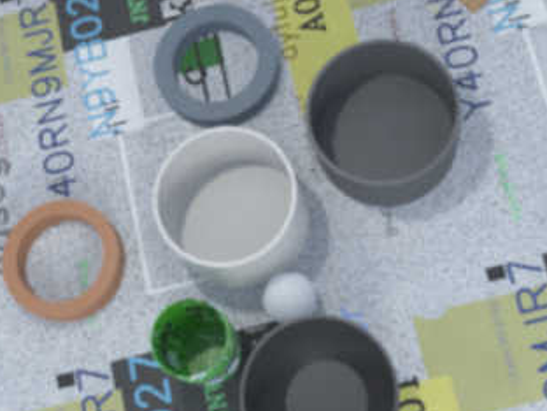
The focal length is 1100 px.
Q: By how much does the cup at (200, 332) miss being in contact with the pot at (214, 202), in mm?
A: 26
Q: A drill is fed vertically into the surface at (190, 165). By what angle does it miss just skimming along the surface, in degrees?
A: 0
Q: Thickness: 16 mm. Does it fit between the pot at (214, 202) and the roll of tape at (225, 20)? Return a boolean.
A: True
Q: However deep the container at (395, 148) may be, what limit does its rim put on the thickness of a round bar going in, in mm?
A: 117
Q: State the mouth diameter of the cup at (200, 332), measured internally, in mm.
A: 58
